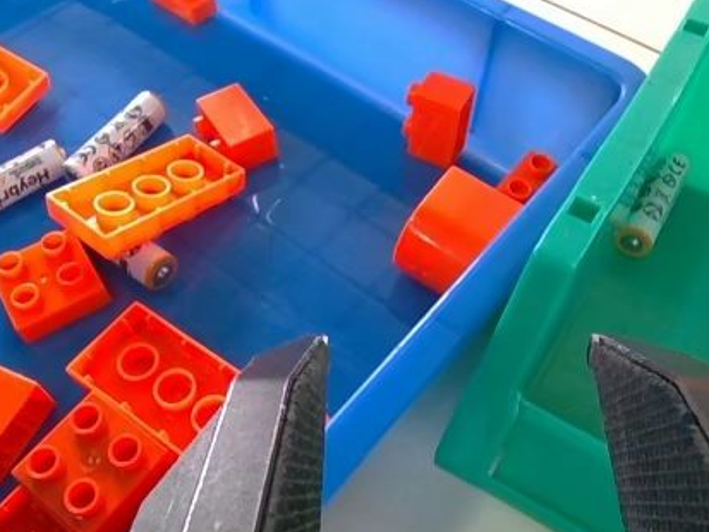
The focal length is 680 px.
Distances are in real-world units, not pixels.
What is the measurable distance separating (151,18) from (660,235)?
244mm

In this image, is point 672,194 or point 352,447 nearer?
point 352,447

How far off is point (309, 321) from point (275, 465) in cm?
16.1

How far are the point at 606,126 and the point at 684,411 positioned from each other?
0.160 meters

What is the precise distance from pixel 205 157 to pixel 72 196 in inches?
2.00

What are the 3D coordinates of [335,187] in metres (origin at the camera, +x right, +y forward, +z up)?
(-0.007, 0.265, 0.030)

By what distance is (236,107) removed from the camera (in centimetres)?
27.4

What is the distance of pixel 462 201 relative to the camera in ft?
0.745

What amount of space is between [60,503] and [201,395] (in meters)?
0.047

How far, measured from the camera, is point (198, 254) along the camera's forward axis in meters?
0.243

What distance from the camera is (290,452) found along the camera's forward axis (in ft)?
0.229

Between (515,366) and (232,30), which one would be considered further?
(232,30)

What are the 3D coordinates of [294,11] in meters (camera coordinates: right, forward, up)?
(-0.026, 0.301, 0.110)

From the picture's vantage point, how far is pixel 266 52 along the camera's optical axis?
311 mm

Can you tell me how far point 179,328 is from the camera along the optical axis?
0.732 ft

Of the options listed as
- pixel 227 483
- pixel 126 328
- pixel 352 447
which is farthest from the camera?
pixel 126 328

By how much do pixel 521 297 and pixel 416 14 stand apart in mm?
142

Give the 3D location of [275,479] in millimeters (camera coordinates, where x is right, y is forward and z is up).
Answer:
(-8, 65, -21)

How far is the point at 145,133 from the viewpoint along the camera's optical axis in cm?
27.5

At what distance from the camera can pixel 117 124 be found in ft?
0.876

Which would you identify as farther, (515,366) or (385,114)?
(385,114)

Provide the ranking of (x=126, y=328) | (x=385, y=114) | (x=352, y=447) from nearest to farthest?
(x=352, y=447)
(x=126, y=328)
(x=385, y=114)

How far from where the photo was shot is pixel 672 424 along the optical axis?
0.073 m
